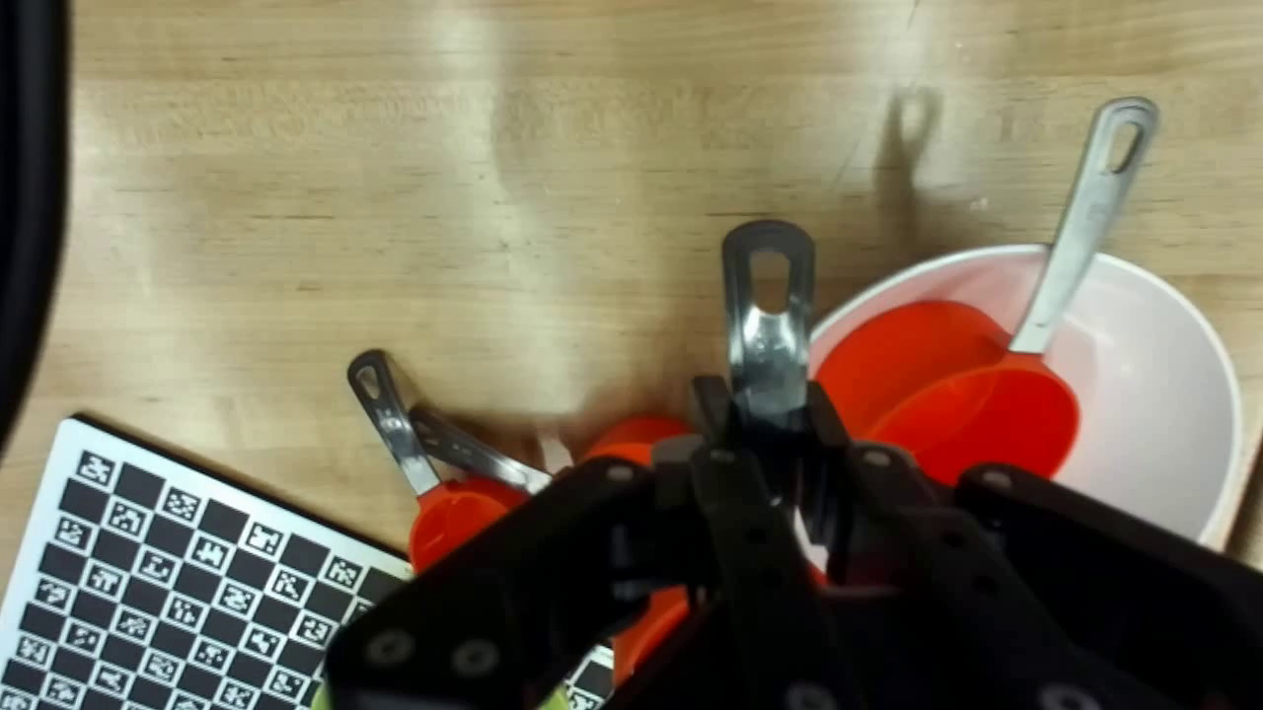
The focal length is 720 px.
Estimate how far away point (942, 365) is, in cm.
24.4
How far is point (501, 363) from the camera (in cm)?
31.7
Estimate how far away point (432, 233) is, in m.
0.29
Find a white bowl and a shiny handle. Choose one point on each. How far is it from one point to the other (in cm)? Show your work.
White bowl: pixel (1138, 356), depth ≈ 26.3 cm
Shiny handle: pixel (370, 378), depth ≈ 31.6 cm
Difference in the image plane ≈ 29.8 cm
Depth difference = 31.6 - 26.3 = 5.3 cm
Distance = sqrt(difference in the image plane^2 + depth difference^2) = sqrt(29.8^2 + 5.3^2) = 30.3 cm
